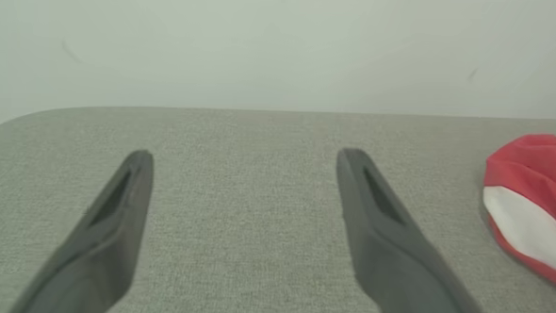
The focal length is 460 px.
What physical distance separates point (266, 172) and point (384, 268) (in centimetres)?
29.6

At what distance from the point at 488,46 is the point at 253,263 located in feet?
1.710

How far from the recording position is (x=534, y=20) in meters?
0.637

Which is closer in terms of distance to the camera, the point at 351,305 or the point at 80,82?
the point at 351,305

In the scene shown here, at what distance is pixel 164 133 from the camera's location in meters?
0.453

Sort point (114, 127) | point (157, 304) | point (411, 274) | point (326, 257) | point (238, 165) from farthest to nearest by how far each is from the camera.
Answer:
point (114, 127)
point (238, 165)
point (326, 257)
point (157, 304)
point (411, 274)

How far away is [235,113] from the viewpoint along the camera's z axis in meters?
0.499

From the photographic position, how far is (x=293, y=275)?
284 millimetres

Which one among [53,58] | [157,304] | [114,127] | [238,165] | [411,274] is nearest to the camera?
[411,274]

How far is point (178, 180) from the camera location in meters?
0.369

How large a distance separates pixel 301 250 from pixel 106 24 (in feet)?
1.593

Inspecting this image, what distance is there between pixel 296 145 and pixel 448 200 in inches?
5.46

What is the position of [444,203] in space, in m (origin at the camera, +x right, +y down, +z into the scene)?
(0.123, 0.035, 0.352)

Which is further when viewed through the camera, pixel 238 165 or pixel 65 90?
pixel 65 90

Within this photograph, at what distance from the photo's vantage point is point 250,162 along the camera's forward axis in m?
0.398

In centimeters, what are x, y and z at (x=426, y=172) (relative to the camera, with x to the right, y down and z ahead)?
(12.2, 1.3, 39.1)

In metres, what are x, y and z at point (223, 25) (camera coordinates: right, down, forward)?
(-0.077, -0.183, 0.633)

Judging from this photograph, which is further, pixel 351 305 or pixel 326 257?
pixel 326 257

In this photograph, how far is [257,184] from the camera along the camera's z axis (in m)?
0.364

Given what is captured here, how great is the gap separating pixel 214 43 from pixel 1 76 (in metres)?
0.336

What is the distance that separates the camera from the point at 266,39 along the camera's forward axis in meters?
0.642

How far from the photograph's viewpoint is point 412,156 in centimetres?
41.2

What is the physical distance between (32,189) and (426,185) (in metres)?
0.318
